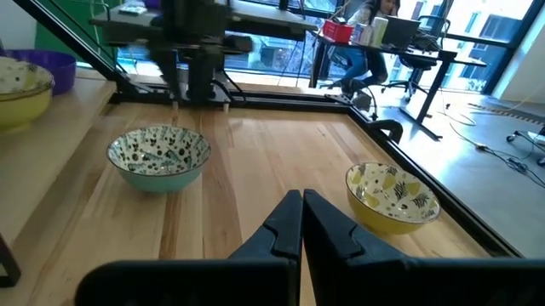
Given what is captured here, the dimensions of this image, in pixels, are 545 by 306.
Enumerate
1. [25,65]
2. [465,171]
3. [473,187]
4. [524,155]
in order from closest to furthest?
[25,65], [473,187], [465,171], [524,155]

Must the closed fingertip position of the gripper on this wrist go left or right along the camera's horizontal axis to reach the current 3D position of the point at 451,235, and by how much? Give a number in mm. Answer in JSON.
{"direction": "right", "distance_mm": 230}

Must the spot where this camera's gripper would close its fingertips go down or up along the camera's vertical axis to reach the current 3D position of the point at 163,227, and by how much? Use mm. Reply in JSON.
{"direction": "down", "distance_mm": 63}

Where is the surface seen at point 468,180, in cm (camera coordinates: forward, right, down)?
(222.1, 154.4, 20.3)

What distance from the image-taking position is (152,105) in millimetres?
568

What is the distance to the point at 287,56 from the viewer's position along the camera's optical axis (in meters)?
3.347

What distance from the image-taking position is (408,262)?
0.117ft

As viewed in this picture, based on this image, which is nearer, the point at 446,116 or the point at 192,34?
the point at 192,34

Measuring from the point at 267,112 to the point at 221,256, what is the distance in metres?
0.399

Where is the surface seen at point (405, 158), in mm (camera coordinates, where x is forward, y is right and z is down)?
(518, 240, 6)

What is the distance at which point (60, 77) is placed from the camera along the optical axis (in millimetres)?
434

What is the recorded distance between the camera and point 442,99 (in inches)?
155.21

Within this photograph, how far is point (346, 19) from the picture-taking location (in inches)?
90.13

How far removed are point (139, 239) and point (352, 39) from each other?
238.2 centimetres

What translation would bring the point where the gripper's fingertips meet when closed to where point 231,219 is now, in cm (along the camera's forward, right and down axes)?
(23.3, -6.8, 6.1)

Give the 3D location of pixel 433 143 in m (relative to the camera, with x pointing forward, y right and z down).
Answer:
(2.749, 1.549, -0.123)

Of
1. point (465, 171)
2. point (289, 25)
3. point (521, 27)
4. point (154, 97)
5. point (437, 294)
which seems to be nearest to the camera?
point (437, 294)

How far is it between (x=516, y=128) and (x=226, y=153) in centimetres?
429.6

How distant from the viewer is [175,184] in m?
0.331

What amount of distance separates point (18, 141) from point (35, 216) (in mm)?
101

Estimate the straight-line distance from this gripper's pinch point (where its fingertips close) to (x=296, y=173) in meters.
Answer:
0.341

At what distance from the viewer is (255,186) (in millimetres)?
405

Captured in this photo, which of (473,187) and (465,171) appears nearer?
(473,187)

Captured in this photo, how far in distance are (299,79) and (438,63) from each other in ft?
4.897

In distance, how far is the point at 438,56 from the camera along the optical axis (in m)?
2.621

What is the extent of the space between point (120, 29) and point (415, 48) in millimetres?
2950

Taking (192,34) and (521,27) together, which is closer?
(192,34)
